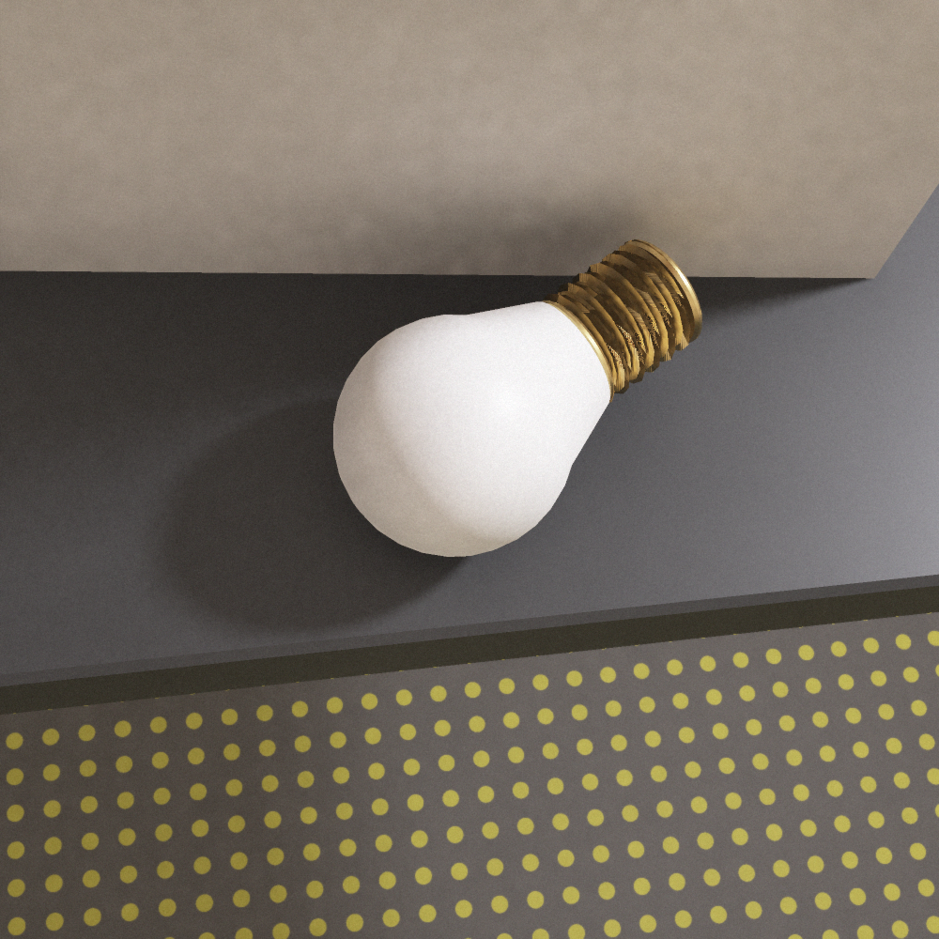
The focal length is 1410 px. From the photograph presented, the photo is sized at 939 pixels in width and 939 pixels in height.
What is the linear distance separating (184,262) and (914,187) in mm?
157

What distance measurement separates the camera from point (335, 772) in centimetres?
113.7

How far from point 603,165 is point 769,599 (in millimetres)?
98

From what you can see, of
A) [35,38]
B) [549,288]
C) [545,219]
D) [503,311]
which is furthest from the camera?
[549,288]

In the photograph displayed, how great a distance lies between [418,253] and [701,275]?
66 mm

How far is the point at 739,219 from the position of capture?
0.303m

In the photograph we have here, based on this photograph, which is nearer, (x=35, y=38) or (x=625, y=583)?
(x=35, y=38)

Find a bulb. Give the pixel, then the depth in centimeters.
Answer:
(501, 402), 26.1 centimeters

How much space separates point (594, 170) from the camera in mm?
284

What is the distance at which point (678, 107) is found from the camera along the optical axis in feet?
0.867

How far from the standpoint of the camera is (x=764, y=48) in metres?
0.248

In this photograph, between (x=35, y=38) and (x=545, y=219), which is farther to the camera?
(x=545, y=219)

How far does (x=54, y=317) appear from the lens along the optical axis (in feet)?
1.028

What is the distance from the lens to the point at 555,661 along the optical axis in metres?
1.180

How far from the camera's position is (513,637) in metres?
0.301

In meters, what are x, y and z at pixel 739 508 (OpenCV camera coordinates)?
(0.059, 0.008, 0.307)

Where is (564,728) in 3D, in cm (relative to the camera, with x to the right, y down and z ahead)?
(7.8, 21.2, 116.1)

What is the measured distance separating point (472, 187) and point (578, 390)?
49 mm
